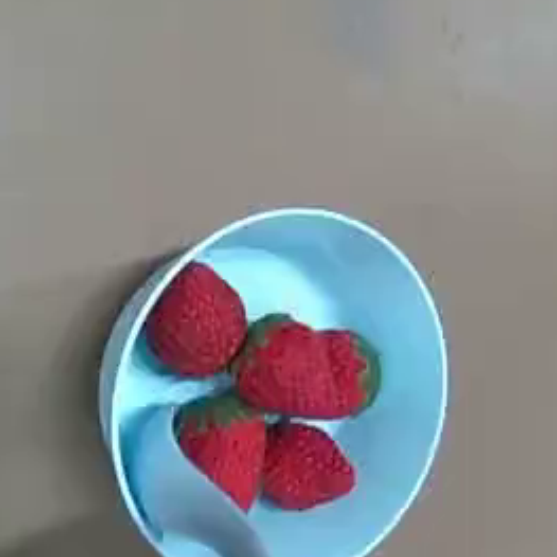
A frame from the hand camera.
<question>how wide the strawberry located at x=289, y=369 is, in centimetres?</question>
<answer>2.8 cm.</answer>
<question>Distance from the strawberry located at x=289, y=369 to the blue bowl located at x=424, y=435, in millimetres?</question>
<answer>60 mm.</answer>
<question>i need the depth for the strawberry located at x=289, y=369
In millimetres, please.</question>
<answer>256 mm.</answer>
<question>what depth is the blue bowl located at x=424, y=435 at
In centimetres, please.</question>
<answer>28.7 cm.</answer>
